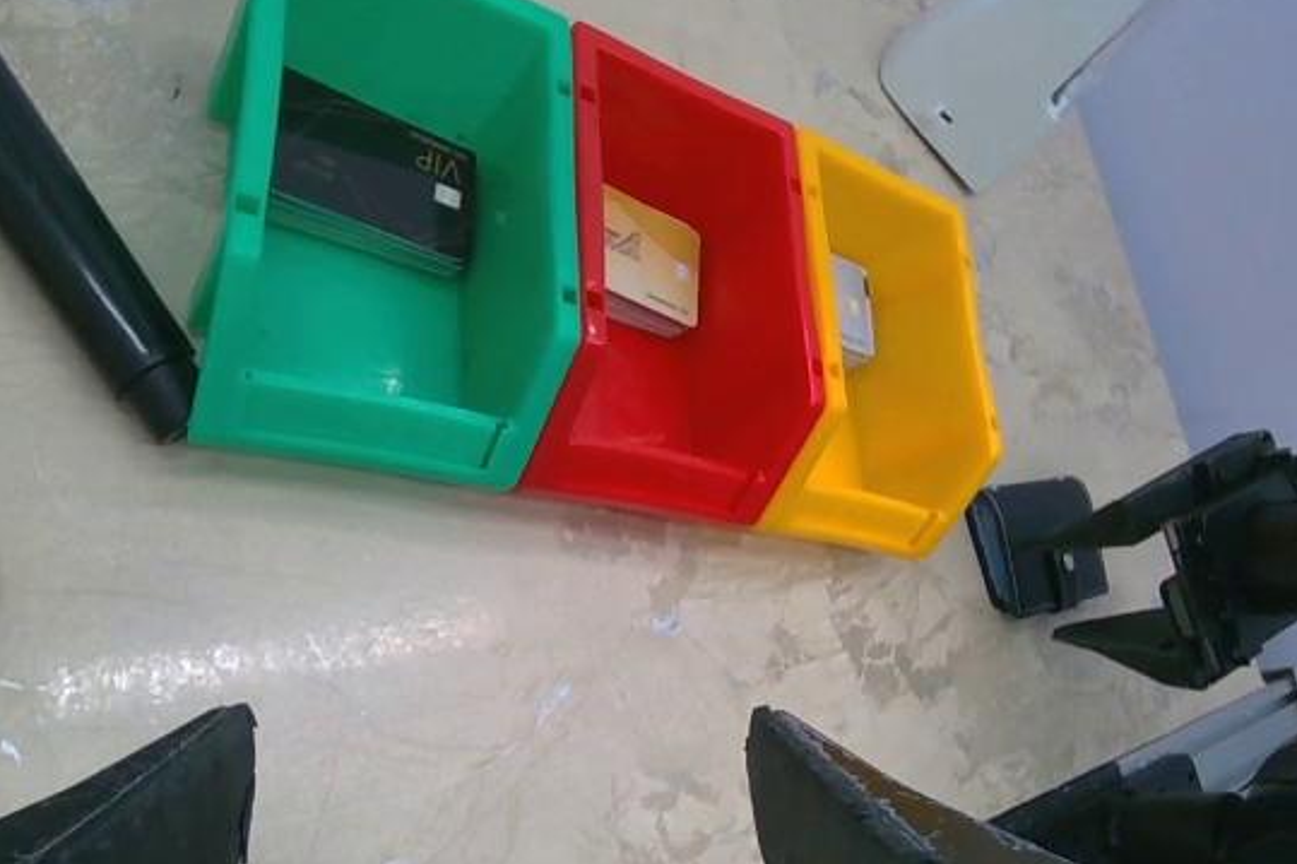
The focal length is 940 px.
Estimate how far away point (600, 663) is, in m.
0.396
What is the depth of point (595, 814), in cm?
37.9
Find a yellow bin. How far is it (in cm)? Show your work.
Pixel: (905, 446)
Edge pixels: (874, 549), (910, 185)
Apparent size = sqrt((910 - 874)^2 + (549 - 185)^2) = 366 px
Actual size: about 18.2 cm
Distance from the camera = focal length * actual size / apparent size = 940 * 18.2 / 366 = 46.7 cm
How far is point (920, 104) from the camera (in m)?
0.605
